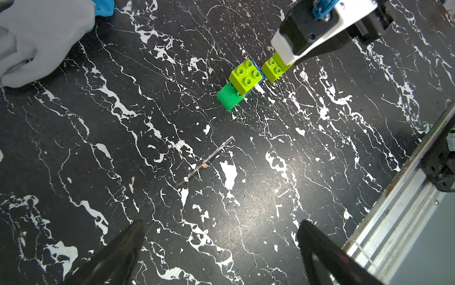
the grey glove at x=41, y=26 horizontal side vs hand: left
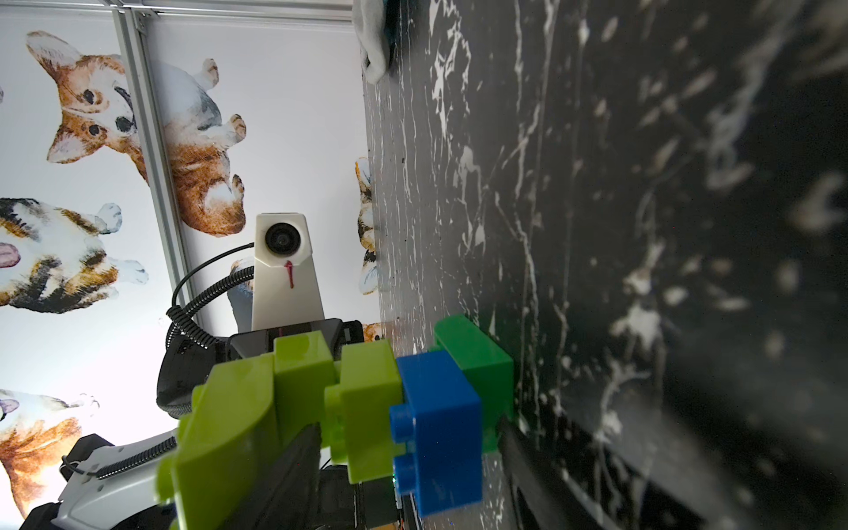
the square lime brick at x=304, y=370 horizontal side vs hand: left
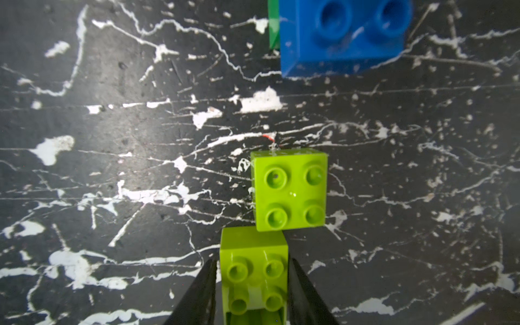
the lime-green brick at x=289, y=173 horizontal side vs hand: right
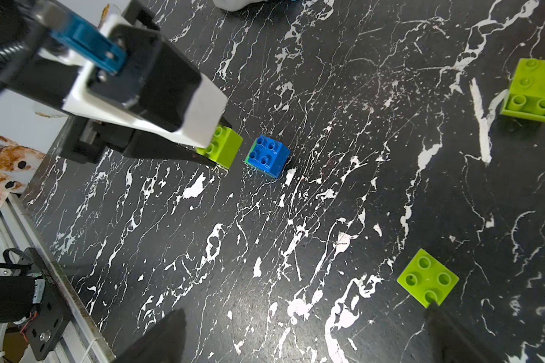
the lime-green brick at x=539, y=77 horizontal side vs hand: right
